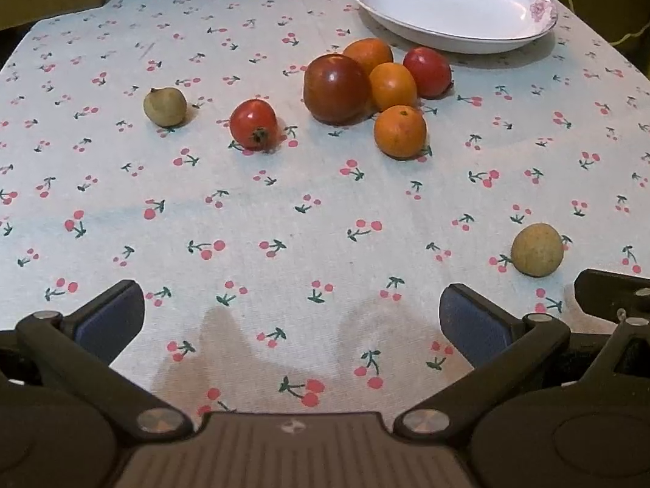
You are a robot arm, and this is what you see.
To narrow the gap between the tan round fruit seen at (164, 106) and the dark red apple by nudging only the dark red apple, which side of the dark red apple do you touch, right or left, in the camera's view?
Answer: right
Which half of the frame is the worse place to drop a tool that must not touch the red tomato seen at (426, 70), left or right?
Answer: right
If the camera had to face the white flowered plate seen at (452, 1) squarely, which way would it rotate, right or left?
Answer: right
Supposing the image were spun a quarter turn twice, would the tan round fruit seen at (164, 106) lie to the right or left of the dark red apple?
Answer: right
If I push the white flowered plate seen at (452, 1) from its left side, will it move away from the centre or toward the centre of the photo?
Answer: away from the centre
